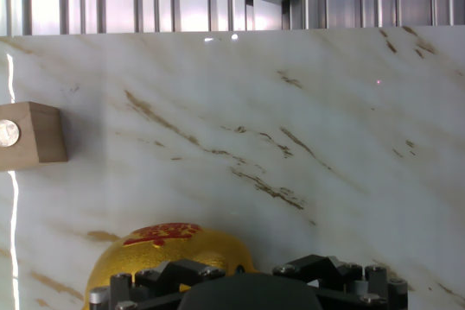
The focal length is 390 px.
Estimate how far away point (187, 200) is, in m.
0.425
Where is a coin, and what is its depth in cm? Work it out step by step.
Pixel: (6, 133)
Endpoints: (6, 120), (6, 146)
Apparent span = 146 - 120 = 26 px
Real span: about 2.4 cm
Distance = focal length * real span / apparent span = 390 * 2.4 / 26 = 36.0 cm
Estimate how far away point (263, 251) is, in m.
0.426
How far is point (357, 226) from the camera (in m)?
0.428
